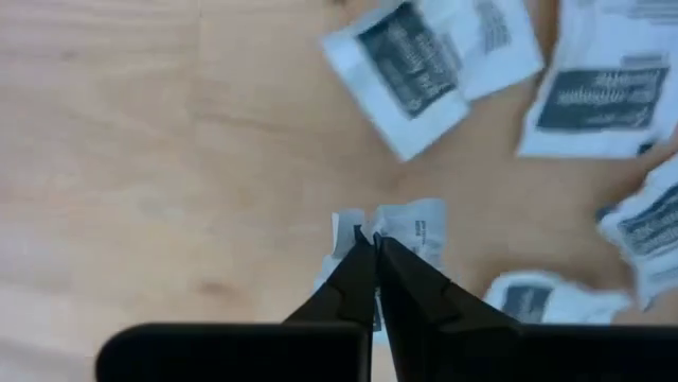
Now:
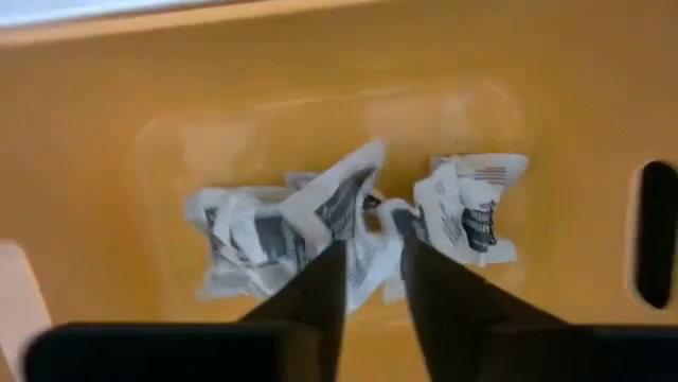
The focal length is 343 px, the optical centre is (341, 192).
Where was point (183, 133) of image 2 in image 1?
out of view
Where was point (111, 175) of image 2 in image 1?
out of view
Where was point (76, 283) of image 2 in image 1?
out of view
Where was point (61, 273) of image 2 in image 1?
out of view
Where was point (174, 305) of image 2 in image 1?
out of view
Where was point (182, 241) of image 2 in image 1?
out of view
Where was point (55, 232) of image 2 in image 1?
out of view
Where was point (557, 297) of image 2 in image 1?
out of view
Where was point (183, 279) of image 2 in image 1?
out of view
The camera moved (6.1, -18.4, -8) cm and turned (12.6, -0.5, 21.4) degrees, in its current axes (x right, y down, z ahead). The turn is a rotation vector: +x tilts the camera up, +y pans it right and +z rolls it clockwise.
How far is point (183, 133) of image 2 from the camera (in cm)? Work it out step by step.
In image 1: out of view, so can't triangulate
Depth by eye ≈ 15.3 cm
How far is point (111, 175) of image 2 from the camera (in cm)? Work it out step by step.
In image 1: out of view, so can't triangulate
Depth by eye ≈ 14.4 cm
